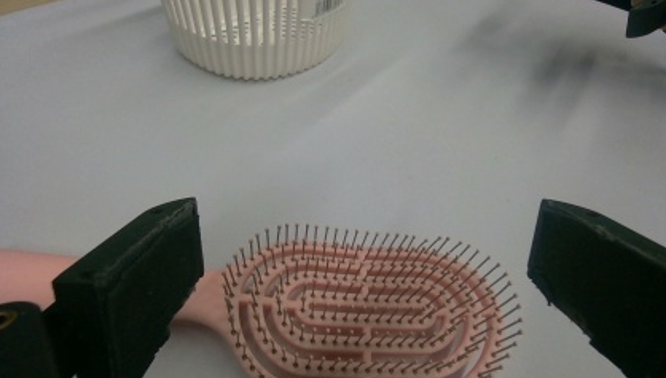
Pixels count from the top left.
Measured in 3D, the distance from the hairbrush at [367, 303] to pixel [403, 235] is 2.1 in.
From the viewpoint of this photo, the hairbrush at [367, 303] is 6.2 in away.
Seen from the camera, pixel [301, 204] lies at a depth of 8.0 in.
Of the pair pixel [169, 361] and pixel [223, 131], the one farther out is pixel [223, 131].
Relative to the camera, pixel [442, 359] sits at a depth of 5.9 in.
